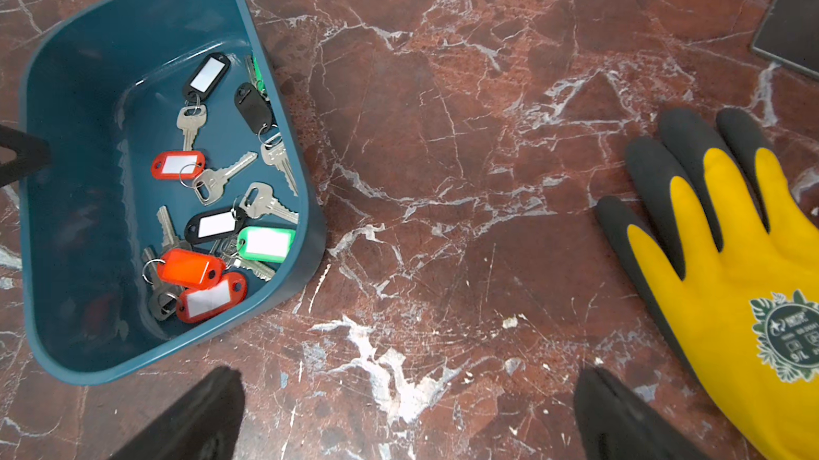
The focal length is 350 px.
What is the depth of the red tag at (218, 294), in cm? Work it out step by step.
Real size ≈ 5.1 cm
Edge pixels: (177, 312), (246, 283)
Apparent size = √((246 - 177)² + (312 - 283)²) = 75 px
Depth = focal length × real size / apparent size = 350 × 5.1 / 75 = 23.8 cm
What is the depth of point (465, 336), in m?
0.219
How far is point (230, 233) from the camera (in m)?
0.252
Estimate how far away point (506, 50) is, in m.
0.279
